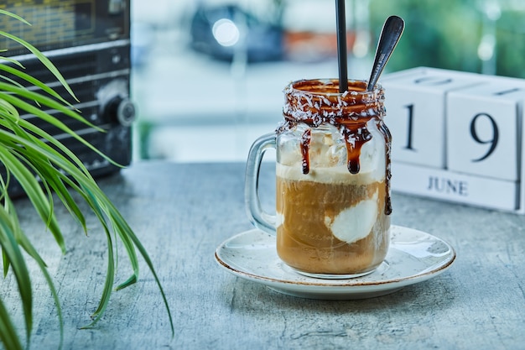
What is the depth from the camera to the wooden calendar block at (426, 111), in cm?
102.0
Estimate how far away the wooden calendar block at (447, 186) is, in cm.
100.5
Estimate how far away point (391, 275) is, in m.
0.802
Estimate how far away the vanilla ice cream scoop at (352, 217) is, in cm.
76.6
